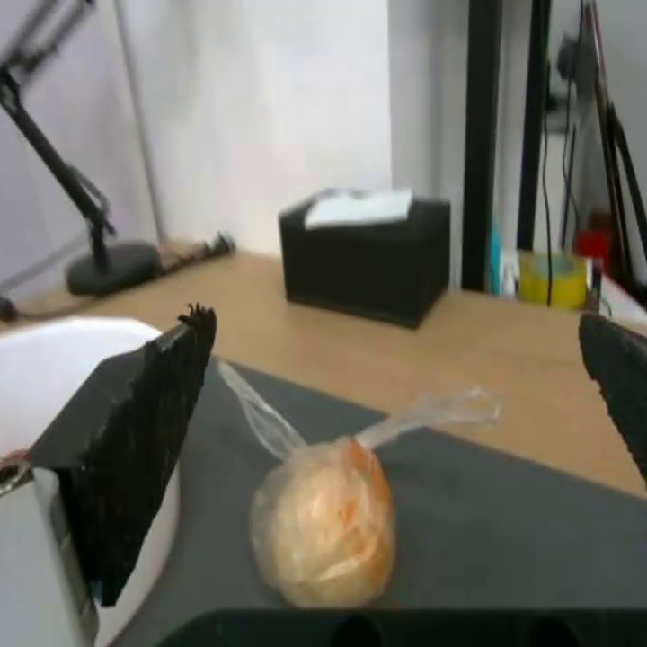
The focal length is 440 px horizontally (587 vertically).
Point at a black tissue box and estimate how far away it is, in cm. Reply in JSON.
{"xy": [384, 272], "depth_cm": 52.2}
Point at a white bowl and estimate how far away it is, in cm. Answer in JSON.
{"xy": [1, 387], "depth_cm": 33.9}
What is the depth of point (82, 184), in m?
0.70
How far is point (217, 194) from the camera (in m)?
0.79
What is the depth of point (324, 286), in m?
0.57
